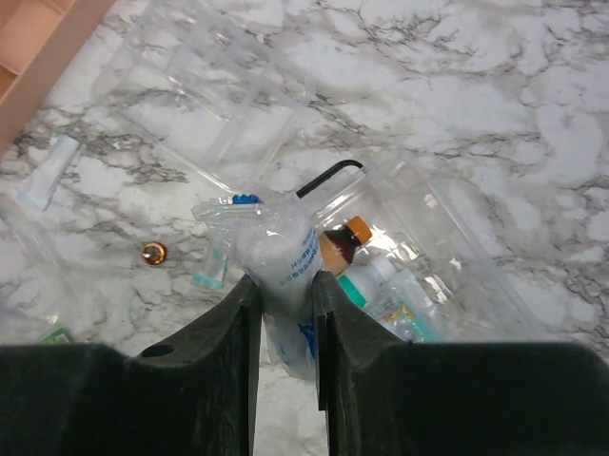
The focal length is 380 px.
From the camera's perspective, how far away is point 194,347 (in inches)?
2.92

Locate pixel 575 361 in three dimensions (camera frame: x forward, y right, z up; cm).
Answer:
(3.3, 2.4, -1.2)

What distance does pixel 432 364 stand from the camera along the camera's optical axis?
3.3cm

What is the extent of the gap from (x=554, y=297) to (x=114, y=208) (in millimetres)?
505

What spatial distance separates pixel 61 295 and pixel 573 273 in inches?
22.65

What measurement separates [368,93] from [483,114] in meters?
0.135

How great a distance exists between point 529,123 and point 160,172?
427 millimetres

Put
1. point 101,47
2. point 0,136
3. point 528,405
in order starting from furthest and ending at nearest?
1. point 101,47
2. point 0,136
3. point 528,405

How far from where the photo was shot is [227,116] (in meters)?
0.423

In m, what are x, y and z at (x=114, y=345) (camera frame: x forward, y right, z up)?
(0.408, -0.210, -0.127)

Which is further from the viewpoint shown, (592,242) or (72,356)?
(592,242)

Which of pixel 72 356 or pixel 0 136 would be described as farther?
pixel 0 136

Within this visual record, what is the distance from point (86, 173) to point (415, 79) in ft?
1.277

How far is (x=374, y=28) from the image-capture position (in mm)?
432

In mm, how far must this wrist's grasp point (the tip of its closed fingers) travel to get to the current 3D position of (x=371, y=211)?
286

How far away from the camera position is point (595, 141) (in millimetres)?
431

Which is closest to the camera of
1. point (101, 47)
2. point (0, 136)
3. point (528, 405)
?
point (528, 405)

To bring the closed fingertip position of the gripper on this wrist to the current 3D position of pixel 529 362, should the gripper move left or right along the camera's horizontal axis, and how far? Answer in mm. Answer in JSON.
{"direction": "right", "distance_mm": 27}

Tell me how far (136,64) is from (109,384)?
1.560 ft

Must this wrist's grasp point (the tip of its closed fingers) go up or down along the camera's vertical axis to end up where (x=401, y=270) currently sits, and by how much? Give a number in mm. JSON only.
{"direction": "down", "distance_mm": 27}

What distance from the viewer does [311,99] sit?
0.426 metres

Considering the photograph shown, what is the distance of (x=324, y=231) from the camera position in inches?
16.44

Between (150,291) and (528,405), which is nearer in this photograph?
(528,405)

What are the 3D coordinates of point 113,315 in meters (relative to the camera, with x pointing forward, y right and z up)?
(0.410, -0.212, -0.095)

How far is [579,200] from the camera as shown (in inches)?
16.79

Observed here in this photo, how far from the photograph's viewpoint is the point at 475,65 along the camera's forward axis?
43.2cm

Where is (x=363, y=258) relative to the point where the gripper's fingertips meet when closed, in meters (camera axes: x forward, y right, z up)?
(0.267, 0.070, -0.014)
